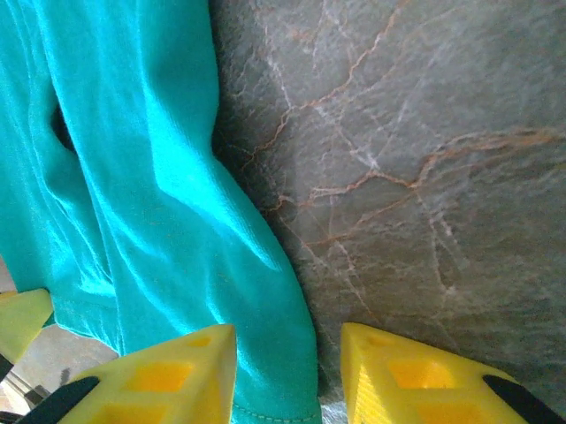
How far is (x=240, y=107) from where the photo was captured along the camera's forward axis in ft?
0.282

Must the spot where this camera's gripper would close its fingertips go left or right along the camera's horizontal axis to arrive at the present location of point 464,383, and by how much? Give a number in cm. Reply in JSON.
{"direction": "right", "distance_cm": 3.1}

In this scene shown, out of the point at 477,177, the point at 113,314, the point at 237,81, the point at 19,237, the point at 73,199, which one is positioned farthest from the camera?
the point at 19,237

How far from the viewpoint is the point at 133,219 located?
0.119 meters

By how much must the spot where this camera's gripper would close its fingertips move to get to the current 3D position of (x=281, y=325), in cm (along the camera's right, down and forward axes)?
(-0.2, -0.2, 0.4)

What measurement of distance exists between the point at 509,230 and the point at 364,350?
37 mm

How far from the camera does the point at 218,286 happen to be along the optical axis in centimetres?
10.4

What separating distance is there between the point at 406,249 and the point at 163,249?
8.1 centimetres

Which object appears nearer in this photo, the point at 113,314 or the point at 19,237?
the point at 113,314

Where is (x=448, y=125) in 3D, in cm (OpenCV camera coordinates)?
(2.8, -1.5, 6.0)

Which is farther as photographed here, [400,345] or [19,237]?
[19,237]

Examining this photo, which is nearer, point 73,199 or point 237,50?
point 237,50

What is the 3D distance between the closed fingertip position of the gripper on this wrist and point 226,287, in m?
0.023

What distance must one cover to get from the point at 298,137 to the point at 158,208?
0.060m

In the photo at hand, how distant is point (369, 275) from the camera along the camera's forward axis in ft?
0.266

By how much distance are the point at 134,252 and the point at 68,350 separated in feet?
0.718

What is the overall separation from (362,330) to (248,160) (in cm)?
5.1

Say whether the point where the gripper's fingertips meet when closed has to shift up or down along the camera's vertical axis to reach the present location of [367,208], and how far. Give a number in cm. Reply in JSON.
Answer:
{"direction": "up", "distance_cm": 3.5}

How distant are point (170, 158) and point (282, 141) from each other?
3.3 centimetres

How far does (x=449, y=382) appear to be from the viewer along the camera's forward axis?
0.208 feet

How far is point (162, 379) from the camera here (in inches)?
2.81

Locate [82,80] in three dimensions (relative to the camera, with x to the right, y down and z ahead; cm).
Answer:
(-6.7, -4.2, 11.2)

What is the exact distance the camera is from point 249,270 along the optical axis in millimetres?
97

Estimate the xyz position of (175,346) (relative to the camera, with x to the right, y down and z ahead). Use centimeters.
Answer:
(-2.4, 3.0, 7.5)

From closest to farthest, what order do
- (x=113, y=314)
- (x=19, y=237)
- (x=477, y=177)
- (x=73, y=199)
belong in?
(x=477, y=177)
(x=73, y=199)
(x=113, y=314)
(x=19, y=237)

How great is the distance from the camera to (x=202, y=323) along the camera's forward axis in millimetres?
117

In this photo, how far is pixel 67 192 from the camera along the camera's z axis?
0.141m
